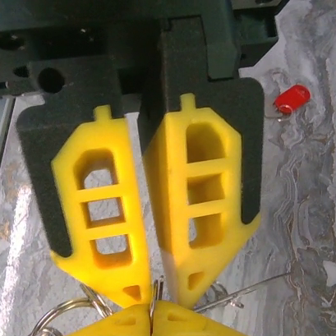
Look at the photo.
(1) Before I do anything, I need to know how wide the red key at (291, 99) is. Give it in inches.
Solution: Something like 0.9 inches.
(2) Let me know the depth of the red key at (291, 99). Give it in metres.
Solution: Approximately 0.333 metres.
